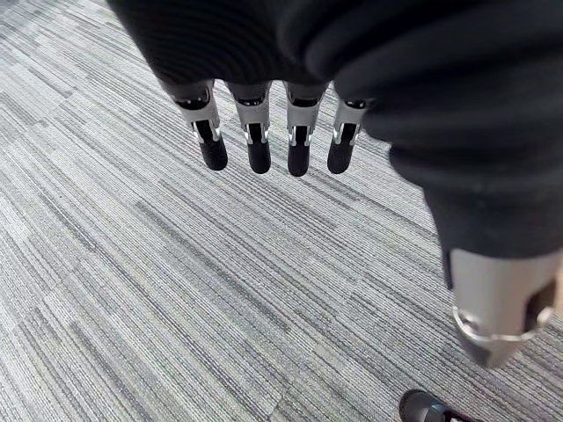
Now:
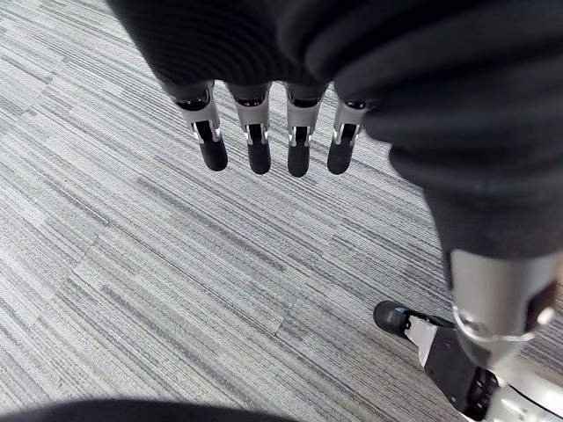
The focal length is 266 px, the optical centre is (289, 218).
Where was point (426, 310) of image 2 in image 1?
[468, 409]
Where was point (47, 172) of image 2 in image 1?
[44, 186]
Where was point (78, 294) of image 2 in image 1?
[42, 329]
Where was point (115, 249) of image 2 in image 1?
[95, 279]
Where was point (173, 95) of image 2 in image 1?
on the gripper
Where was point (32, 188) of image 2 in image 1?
[25, 201]
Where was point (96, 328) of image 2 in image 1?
[53, 375]
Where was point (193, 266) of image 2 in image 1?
[179, 311]
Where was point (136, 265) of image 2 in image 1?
[115, 301]
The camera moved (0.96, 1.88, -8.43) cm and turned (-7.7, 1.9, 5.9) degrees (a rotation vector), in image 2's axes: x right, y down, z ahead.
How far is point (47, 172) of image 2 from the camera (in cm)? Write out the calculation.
Same point in image 1: (44, 186)
Lens distortion: small
With the camera's turn undone = (44, 186) rotated by (7.7, -1.9, -5.9) degrees = (18, 175)
Parallax in x = 18 − 47 = -29 px
Pixels from centre = 18 − 289 = -271 px
Depth = (focal length × move right − pixels from centre × move ahead) / parallax = (266 × 0.96 − (-271) × (-8.43)) / (-29) = (255.36 − 2284.53) / (-29) = -2029.17 / (-29) = 70.0 cm
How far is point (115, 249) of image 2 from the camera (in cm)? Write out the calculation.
Same point in image 1: (95, 279)
Lens distortion: small
With the camera's turn undone = (95, 279) rotated by (7.7, -1.9, -5.9) degrees = (92, 263)
Parallax in x = 92 − 115 = -23 px
Pixels from centre = 92 − 289 = -197 px
Depth = (focal length × move right − pixels from centre × move ahead) / parallax = (266 × 0.96 − (-197) × (-8.43)) / (-23) = (255.36 − 1660.71) / (-23) = -1405.35 / (-23) = 61.1 cm
